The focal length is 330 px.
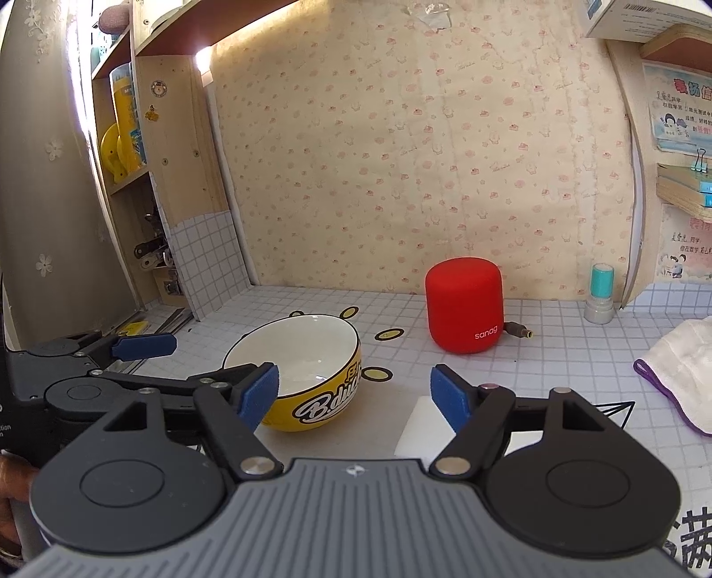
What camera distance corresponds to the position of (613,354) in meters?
0.253

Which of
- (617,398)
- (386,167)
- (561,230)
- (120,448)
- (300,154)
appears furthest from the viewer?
(300,154)

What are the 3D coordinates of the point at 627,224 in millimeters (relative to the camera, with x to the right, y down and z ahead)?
(314, -76, 284)

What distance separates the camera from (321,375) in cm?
29.0

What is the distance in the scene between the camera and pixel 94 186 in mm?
476

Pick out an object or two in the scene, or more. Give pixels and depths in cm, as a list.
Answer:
- small teal-capped stamp (601,294): 29.3 cm
- red cylindrical fabric speaker (465,305): 29.1 cm
- flat white rectangular block (423,426): 22.2 cm

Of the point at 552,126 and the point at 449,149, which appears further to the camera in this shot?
the point at 449,149

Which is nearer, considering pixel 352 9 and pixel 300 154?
pixel 352 9

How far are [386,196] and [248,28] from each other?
35.3cm

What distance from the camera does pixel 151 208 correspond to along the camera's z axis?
0.563 m

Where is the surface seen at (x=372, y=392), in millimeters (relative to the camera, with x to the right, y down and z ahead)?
(15, 94, 296)

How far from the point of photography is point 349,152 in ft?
1.326

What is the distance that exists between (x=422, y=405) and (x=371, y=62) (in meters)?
0.379

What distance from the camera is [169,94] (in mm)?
401

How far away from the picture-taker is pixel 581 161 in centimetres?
28.2

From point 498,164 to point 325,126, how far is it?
0.224 metres

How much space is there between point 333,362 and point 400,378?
0.067 meters

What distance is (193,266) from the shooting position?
0.486 m
